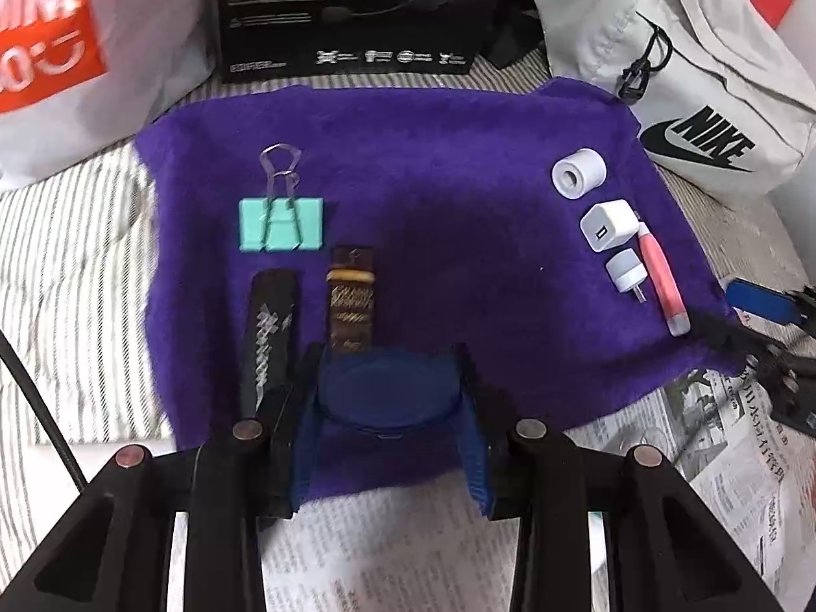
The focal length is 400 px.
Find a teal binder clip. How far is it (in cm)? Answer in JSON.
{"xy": [272, 225], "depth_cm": 19.6}
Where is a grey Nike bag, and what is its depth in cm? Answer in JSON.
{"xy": [640, 20], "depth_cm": 21.8}
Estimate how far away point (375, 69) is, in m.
0.294
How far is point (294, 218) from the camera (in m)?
0.198
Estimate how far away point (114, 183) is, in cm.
21.1
